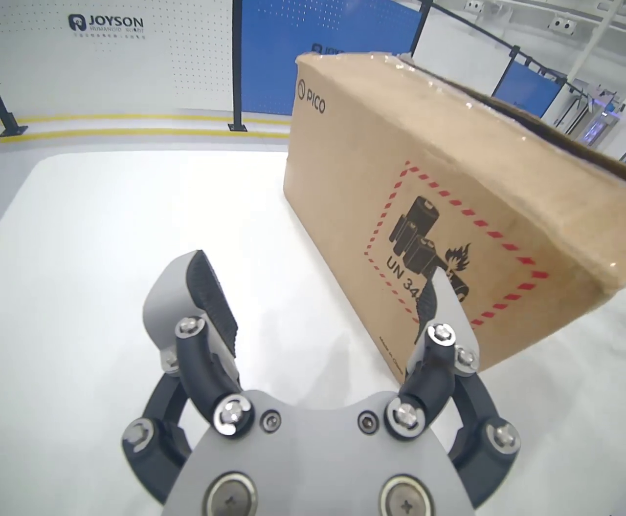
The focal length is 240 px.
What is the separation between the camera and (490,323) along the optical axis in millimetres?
124

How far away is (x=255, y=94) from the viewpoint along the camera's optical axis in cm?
178.8

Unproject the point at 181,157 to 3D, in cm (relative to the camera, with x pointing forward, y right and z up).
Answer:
(36.8, -22.2, 16.4)

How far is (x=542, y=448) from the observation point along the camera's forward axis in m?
0.18

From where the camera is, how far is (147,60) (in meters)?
1.39

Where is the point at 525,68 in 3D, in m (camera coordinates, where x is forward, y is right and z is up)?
(2.542, 2.518, 2.326)

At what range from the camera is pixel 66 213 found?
0.25 m

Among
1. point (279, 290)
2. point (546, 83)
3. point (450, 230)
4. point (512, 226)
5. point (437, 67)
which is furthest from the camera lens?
point (546, 83)

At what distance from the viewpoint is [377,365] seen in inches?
8.17

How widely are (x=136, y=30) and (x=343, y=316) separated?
2077 mm

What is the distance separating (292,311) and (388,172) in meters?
0.15

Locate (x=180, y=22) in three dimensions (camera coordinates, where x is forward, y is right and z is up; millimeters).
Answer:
(1323, -862, 1464)

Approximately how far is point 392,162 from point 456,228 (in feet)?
0.20

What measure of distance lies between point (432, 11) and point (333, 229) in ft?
9.01

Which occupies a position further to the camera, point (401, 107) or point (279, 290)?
point (279, 290)

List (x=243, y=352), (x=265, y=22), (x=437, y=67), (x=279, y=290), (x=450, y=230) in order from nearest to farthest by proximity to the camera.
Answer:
(x=450, y=230) → (x=243, y=352) → (x=279, y=290) → (x=265, y=22) → (x=437, y=67)

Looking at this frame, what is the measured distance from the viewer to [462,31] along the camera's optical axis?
1988 millimetres

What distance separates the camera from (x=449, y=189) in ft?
0.41

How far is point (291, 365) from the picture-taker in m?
0.19

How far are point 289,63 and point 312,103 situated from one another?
2032 mm

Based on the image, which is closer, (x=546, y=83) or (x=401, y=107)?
(x=401, y=107)

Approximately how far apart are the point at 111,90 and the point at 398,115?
7.056 feet

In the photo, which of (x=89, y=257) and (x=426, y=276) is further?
(x=89, y=257)
